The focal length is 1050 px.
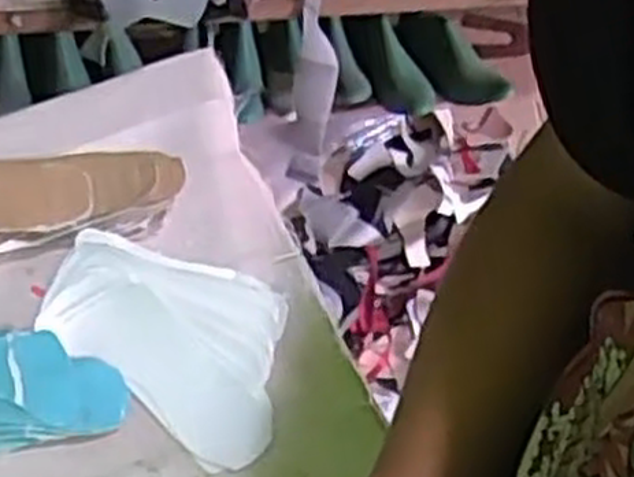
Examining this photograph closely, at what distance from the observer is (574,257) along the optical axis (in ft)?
1.57

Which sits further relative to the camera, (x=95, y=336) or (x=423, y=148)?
(x=423, y=148)

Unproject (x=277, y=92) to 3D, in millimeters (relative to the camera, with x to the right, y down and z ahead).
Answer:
(-53, -199, 1458)

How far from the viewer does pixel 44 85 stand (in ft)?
4.83

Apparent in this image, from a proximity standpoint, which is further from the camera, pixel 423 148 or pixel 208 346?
pixel 423 148

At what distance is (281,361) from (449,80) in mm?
825

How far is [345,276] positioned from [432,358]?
3.538 feet

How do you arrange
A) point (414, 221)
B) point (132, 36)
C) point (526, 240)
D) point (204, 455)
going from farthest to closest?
point (414, 221) → point (132, 36) → point (204, 455) → point (526, 240)

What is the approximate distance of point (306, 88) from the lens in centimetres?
124.5

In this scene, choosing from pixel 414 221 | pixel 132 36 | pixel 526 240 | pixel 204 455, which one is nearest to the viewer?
pixel 526 240

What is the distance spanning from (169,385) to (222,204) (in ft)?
0.52

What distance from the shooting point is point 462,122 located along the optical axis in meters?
1.74

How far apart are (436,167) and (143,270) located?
90.6 centimetres

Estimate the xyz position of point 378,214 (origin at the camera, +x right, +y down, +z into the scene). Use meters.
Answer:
(0.095, -0.036, 1.619)

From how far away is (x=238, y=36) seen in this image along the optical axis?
1364 mm

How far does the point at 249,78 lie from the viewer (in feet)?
4.69

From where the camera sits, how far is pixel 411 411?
20.20 inches

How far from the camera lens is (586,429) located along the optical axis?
0.39 m

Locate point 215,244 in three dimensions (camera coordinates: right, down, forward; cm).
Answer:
(-7.8, 0.5, 82.4)

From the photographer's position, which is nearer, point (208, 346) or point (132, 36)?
point (208, 346)

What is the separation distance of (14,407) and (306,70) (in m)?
0.63

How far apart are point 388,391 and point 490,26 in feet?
1.82

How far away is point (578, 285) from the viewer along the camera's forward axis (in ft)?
1.60
